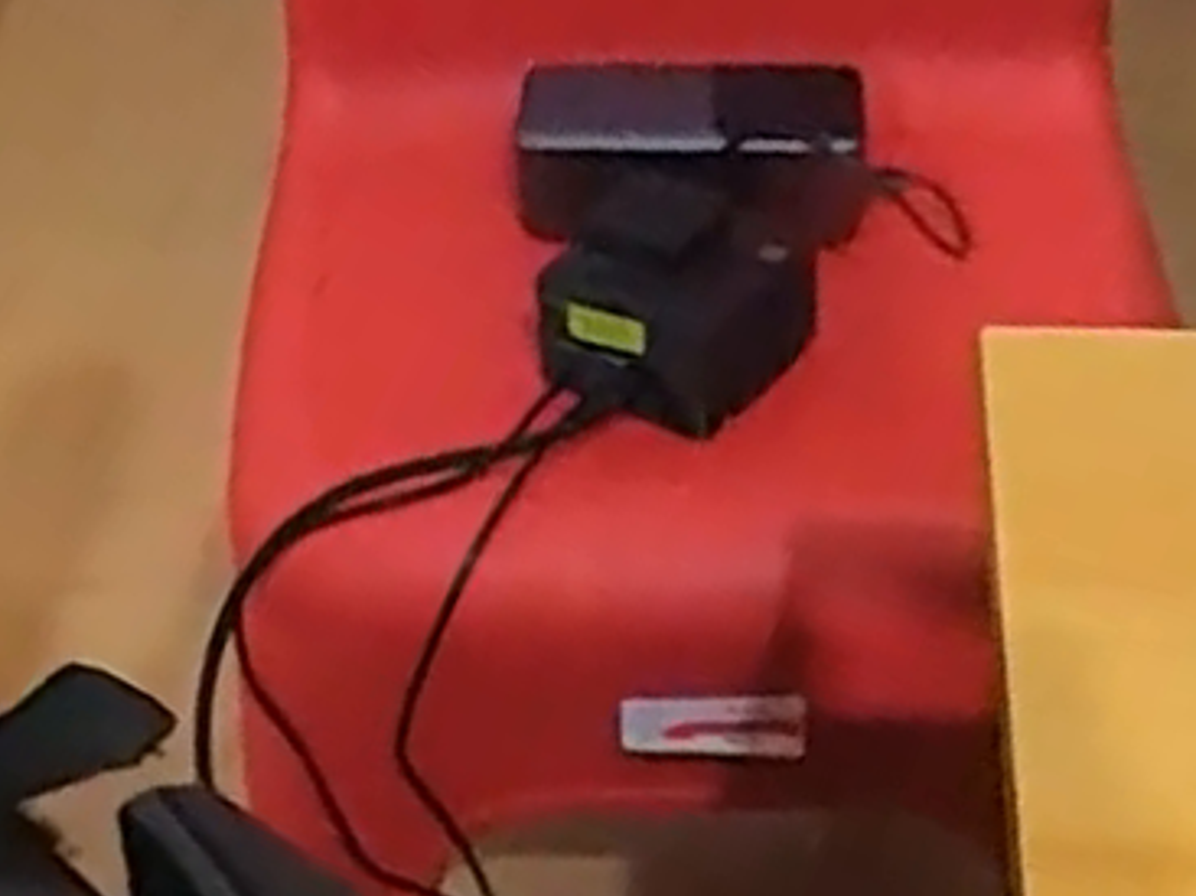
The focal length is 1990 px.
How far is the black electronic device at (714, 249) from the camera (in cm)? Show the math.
Edge pixels: (693, 63), (693, 438)
Actual span: about 13.5 cm
Apparent span = 438 - 63 = 375 px
Distance from the camera = focal length * actual span / apparent span = 1990 * 13.5 / 375 = 71.6 cm
